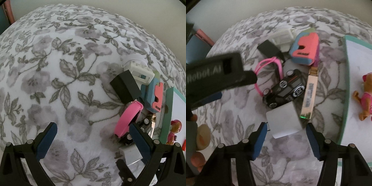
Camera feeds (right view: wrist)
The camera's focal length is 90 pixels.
Query: Nearer to camera: the green light at (309, 98), or the black box at (270, 48)?
Result: The green light.
Query: How far is the white charger block at (284, 121) from where the picture was taken? I need it in mm.
Result: 107 millimeters.
Query: The blue-and-coral puzzle block at (304, 48) is how far from the camera? I need it in mm.
Result: 116 millimeters.
Query: What's the additional depth of the spot at (285, 35) compared with the black toy car at (284, 90)? I need it in mm.
Result: 22 millimeters.
Query: If you measured straight from the green light at (309, 98) to the black toy car at (284, 90) with a ruler, what would you get? I need it in mm.
Result: 35 millimeters.
Query: How far does the camera sit from the spot at (257, 70)? I need it in mm.
Result: 124 millimeters.
Query: What's the depth of the spot at (248, 46) in this frame? I need it in mm.
Result: 240 millimeters.
Query: Which one is less deep in the scene, the spot at (251, 99) or the spot at (313, 167)?
Result: The spot at (313, 167).
